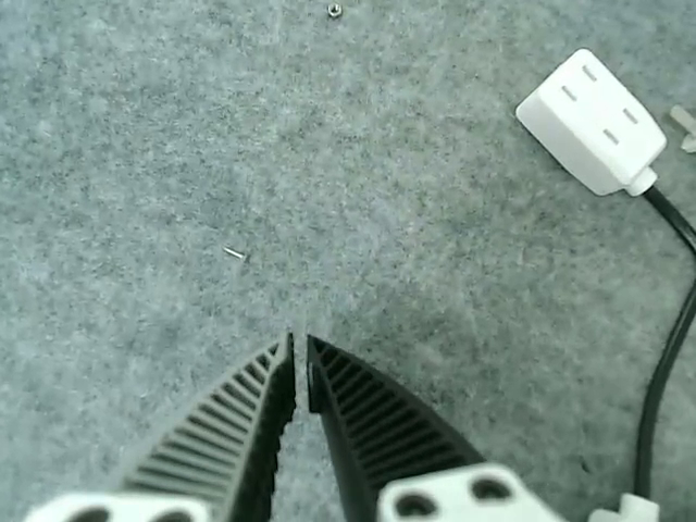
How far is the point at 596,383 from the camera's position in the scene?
6.48 inches

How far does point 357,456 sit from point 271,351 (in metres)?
0.038

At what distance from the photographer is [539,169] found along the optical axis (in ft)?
0.572

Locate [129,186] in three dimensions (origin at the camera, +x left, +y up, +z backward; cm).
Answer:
(6.9, 2.3, -16.4)

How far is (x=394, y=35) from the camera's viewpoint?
180mm

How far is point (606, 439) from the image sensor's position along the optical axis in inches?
6.40

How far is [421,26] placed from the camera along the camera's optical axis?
18.1cm

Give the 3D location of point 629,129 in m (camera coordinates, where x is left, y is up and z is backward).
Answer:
(-0.094, 0.041, -0.161)

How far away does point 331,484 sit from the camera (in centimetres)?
15.2

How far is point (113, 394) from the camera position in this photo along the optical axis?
0.501 ft

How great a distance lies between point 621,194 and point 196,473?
16.5 centimetres

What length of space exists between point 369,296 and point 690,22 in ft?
0.542

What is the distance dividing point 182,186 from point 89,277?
41 mm

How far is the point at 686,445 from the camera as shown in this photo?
16.5 centimetres

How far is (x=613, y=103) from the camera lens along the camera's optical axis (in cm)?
16.2

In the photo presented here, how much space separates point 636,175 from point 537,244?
0.122 feet

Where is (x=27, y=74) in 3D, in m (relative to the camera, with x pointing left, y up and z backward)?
(0.105, 0.061, -0.168)

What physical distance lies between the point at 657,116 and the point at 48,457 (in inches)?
9.22
